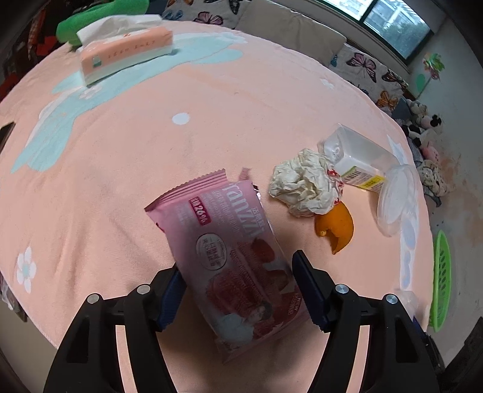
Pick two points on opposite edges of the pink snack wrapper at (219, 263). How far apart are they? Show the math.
Physical size: about 5.7 cm
Edge pixels: (185, 282), (274, 234)
Size in the image = sqrt((274 - 185)^2 + (282 - 234)^2) = 101 px
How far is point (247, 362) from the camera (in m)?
0.100
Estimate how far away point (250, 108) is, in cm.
20.3
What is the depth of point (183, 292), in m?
0.091
